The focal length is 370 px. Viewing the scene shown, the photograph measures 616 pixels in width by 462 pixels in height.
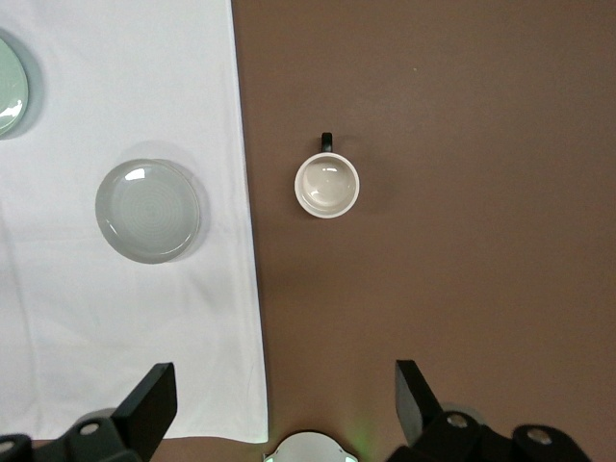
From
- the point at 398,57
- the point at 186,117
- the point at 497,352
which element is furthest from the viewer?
the point at 497,352

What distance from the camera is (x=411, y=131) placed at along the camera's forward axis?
0.604 meters

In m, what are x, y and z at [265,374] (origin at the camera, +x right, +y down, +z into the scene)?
(-0.085, 0.269, 0.701)

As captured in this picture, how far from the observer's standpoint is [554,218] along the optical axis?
2.010 ft

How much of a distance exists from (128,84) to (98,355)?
506 mm

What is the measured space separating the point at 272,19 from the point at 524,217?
520 mm

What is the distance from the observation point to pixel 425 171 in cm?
61.4

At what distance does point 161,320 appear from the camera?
69.1 cm

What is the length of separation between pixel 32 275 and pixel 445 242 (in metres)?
0.755

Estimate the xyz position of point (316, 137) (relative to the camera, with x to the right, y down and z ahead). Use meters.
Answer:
(0.009, -0.158, 0.617)

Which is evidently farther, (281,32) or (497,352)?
(497,352)

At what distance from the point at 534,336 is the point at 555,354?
0.173ft

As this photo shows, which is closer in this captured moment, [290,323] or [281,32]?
[281,32]

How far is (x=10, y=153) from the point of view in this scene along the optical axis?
651mm

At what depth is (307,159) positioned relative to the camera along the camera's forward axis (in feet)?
2.071

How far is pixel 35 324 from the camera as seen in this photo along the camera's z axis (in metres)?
0.709

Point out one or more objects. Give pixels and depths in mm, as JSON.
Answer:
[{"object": "mug", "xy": [327, 185], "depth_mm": 625}, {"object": "gray plate", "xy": [147, 210], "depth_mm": 649}]

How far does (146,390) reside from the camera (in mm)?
124
